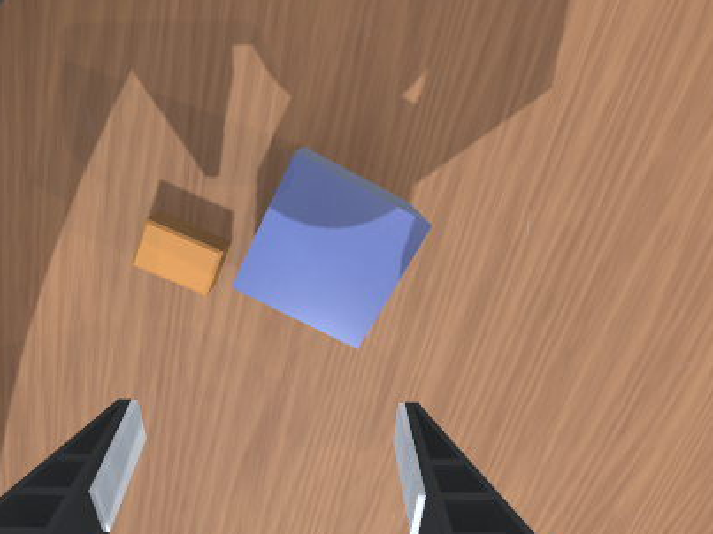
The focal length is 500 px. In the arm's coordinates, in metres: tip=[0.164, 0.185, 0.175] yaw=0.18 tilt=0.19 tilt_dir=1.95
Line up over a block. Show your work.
Block: pixel (329, 248)
Going straight down, the gripper lands at: (293, 308)
Gap right in the picture ≈ 0.014 m
Gap up in the picture ≈ 0.035 m
Picture right, in the arm's axes = (cos(yaw), sin(yaw)) = (cos(0.18), sin(0.18)) = (0.984, 0.179)
Picture up, in the arm's axes = (-sin(yaw), cos(yaw)) = (-0.179, 0.984)
Move = gap right * picture right + gap up * picture up = 0.014 * (0.984, 0.179) + 0.035 * (-0.179, 0.984) = (0.008, 0.037) m
Goal = tip + move = (0.164, 0.185) + (0.008, 0.037) = (0.172, 0.222) m
Distance to move = sqrt(0.008^2 + 0.037^2) = 0.038 m
Lined up before moving (within 0.02 m)? 0.038 >= 0.02, so no
